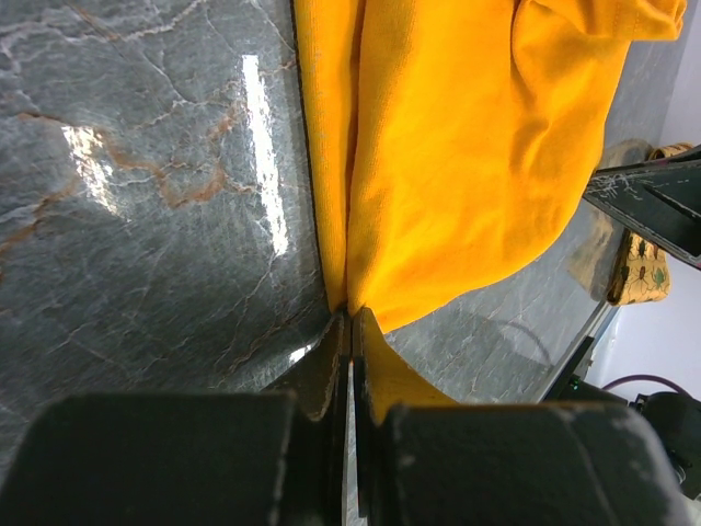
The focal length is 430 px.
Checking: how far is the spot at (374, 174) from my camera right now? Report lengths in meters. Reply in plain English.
The estimated depth of the spot at (374, 174) from the camera is 0.128 meters.
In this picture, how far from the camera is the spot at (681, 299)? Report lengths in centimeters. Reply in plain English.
The spot at (681, 299) sits 64.9 centimeters from the camera.
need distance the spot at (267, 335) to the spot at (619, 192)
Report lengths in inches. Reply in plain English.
Straight-line distance, the spot at (267, 335) to the spot at (619, 192): 9.8 inches.
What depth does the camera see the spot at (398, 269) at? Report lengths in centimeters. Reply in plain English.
Looking through the camera, the spot at (398, 269) is about 15.2 centimeters away.
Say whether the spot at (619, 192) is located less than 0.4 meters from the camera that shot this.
yes
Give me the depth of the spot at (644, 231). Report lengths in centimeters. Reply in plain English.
The depth of the spot at (644, 231) is 27.2 centimeters.
